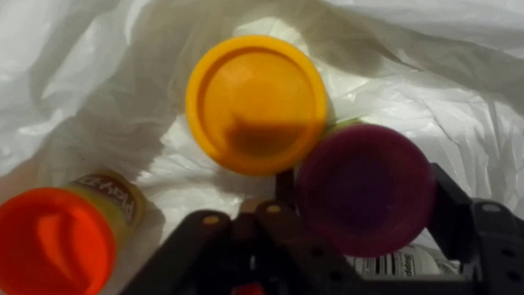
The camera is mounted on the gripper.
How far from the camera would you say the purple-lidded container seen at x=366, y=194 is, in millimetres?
148 mm

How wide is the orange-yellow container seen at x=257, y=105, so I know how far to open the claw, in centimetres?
5 cm

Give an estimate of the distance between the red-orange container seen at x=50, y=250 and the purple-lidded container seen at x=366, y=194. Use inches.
5 in

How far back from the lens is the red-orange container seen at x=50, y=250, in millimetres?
164 mm

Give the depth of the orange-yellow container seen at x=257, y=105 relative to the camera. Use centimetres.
15 cm

